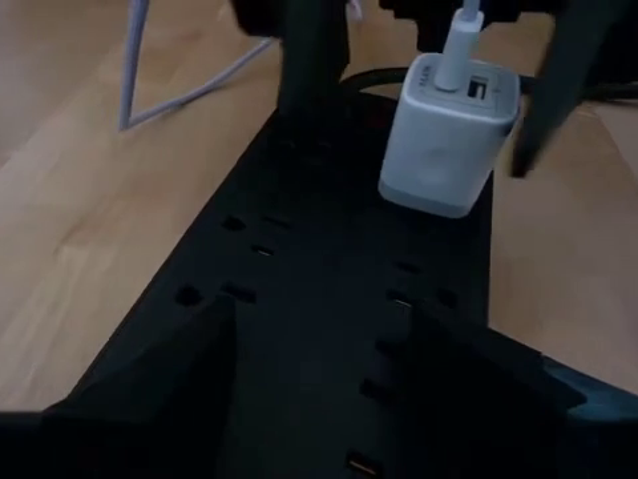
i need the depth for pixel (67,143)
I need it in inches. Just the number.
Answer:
6.1
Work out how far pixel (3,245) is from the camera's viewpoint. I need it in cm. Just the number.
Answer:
12.4
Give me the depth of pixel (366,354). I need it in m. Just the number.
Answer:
0.098
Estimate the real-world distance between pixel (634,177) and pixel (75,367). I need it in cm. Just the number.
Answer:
22.9
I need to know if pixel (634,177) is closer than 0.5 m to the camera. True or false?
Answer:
true
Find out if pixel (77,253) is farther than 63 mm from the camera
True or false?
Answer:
true
